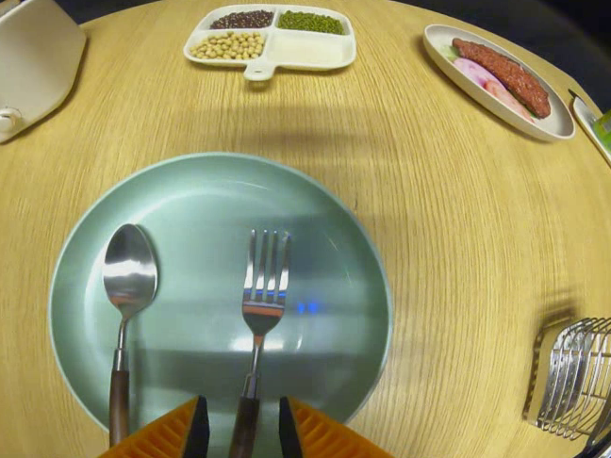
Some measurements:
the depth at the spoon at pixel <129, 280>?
Its depth is about 16.0 cm.
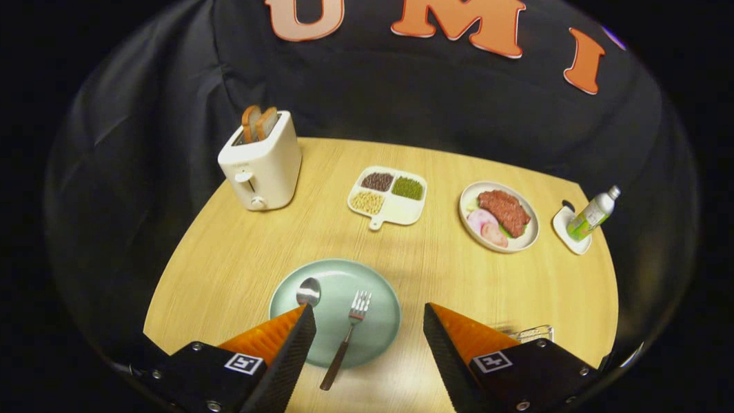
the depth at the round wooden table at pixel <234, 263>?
Its depth is about 36.6 cm.
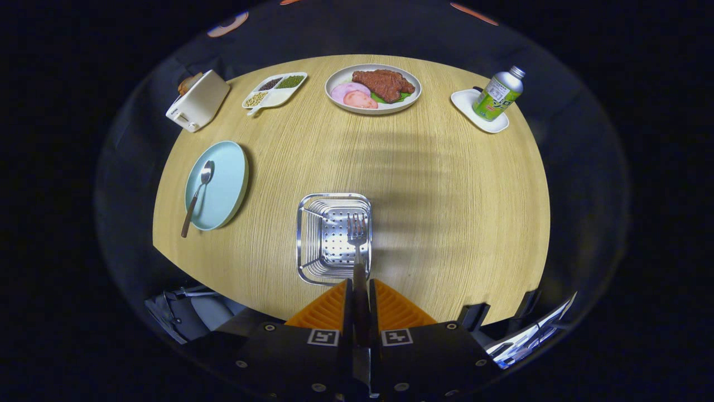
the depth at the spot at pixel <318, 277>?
Its depth is about 25.8 cm.
